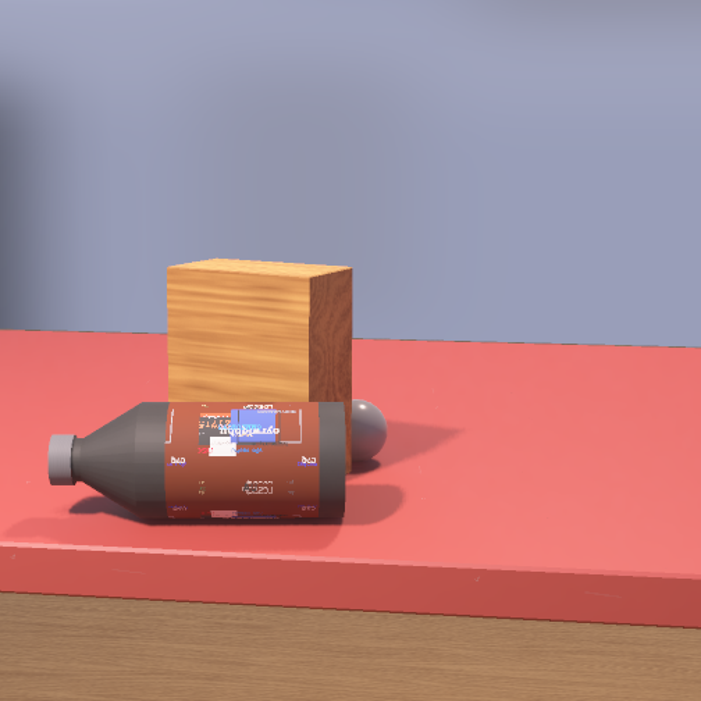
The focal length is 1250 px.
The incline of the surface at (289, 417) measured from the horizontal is 29°.
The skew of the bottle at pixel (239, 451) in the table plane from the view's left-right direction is 3°.
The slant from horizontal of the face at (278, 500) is 62°.
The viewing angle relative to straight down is 80°.
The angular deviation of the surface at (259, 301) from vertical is 0°.
